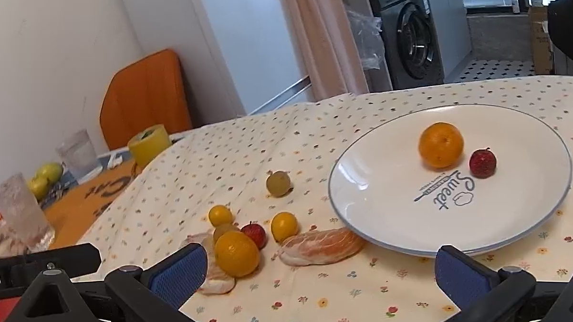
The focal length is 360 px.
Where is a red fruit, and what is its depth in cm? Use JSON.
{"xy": [482, 164], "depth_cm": 28.9}
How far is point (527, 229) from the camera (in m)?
0.190
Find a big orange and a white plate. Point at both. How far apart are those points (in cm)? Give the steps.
Big orange: pixel (440, 145), depth: about 30.8 cm
White plate: pixel (408, 207), depth: about 29.6 cm
Offset across the image: about 6.3 cm
Depth offset = 30.8 - 29.6 = 1.2 cm
Straight-line distance = sqrt(offset across the image^2 + depth offset^2) = sqrt(6.3^2 + 1.2^2) = 6.4 cm
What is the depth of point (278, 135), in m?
0.528
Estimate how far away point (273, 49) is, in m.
1.168
